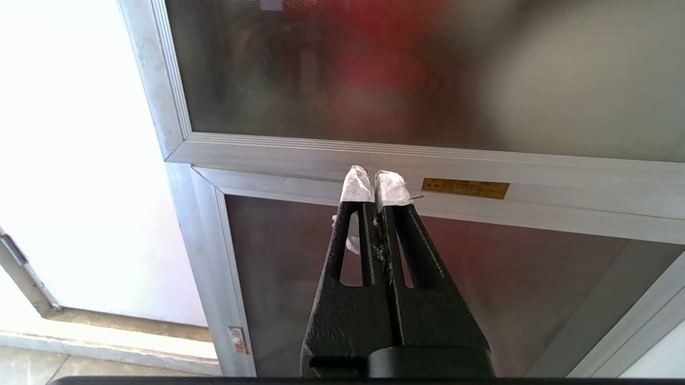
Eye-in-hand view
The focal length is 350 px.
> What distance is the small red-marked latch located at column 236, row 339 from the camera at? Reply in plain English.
About 23.8 inches from the camera.
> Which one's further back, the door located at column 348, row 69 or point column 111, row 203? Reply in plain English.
I think point column 111, row 203.
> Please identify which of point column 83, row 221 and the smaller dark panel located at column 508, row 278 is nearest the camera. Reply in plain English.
It looks like the smaller dark panel located at column 508, row 278 is nearer.
